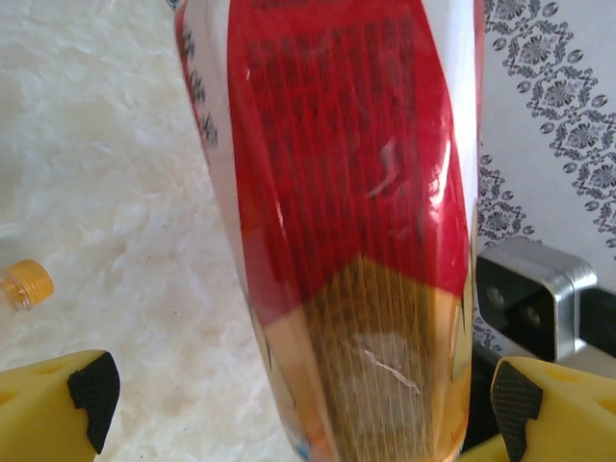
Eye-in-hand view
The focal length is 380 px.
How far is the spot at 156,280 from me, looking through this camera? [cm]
Roughly 35.1 cm.

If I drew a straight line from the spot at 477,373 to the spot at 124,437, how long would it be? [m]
Roughly 0.254 m.

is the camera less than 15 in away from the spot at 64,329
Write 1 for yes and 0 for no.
1

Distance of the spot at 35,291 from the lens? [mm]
Roughly 241 mm.

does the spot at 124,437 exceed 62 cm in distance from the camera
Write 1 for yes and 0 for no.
0

